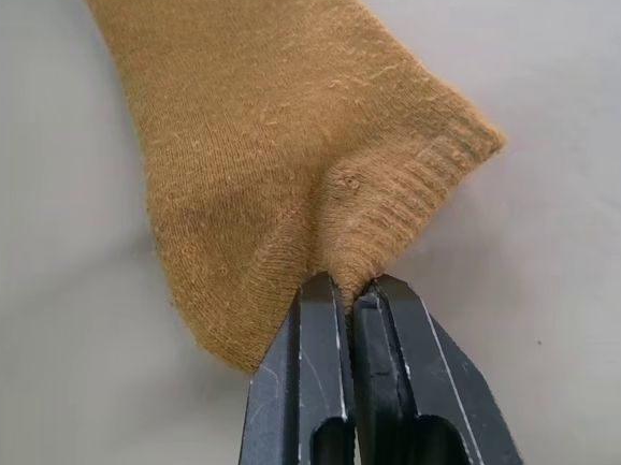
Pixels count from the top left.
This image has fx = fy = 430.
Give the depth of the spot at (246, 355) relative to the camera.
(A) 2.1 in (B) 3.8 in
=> B
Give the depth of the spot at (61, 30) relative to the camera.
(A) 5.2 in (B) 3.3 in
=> A
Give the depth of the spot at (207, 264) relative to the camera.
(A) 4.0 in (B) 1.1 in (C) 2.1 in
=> A
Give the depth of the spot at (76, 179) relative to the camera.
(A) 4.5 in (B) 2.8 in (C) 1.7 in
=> A
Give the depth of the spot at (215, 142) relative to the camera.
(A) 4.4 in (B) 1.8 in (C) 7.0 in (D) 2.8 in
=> A
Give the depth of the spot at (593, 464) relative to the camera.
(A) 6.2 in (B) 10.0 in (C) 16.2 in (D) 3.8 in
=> D
